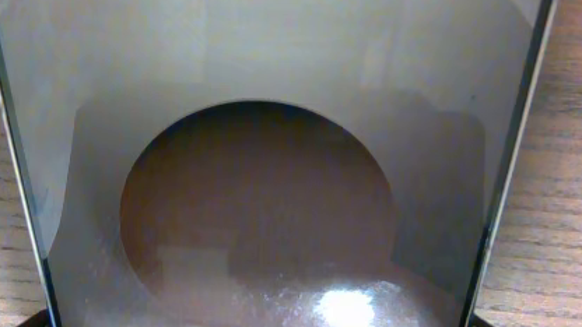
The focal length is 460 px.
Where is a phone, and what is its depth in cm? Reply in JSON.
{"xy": [267, 78], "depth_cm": 6.9}
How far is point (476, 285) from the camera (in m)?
0.08
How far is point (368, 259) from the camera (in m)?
0.08
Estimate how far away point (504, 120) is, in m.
0.07
